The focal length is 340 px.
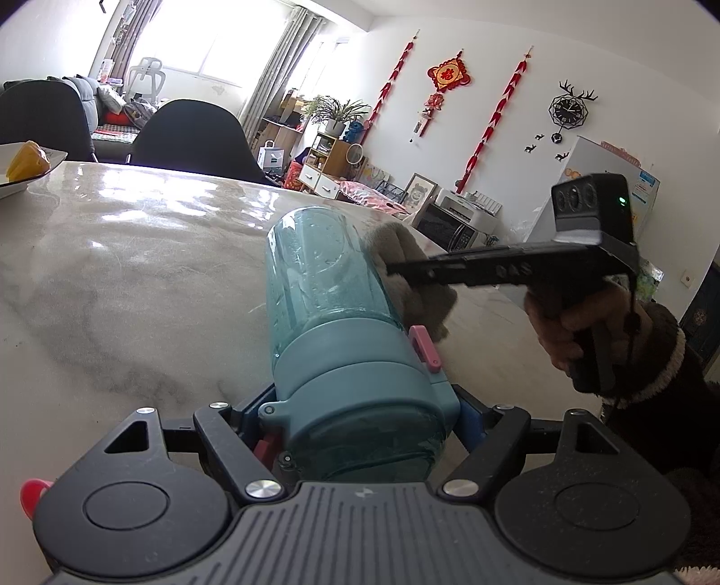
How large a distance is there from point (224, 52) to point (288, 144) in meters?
1.68

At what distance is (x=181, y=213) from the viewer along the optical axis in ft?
0.98

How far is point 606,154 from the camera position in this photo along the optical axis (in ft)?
4.23

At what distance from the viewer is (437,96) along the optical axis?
8.232 ft

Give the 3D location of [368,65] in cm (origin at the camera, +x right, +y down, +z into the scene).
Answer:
(1.0, -270.7, 301.9)

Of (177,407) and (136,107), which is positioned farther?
(136,107)

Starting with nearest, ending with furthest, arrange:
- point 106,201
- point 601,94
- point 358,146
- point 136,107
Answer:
point 106,201, point 601,94, point 136,107, point 358,146

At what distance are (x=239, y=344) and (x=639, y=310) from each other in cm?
30.9

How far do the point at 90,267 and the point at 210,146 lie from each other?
1.01 m

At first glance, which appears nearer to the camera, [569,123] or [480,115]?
[569,123]

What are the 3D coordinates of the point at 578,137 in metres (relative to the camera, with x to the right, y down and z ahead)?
(1.147, -0.926, 1.380)

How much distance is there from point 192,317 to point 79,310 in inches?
2.87

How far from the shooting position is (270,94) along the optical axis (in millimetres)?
3756

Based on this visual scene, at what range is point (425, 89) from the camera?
258.4cm

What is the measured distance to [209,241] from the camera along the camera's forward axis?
0.921 ft

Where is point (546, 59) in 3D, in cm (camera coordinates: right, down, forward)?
(140.3, -194.9, 178.9)

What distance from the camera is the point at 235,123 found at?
989mm

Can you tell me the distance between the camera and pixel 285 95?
3.92 meters

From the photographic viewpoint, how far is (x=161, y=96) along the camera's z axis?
9.907ft

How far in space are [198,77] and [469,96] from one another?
11.143ft

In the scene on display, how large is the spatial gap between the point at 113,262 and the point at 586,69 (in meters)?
2.87

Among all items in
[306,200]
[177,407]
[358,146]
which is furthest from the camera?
[358,146]
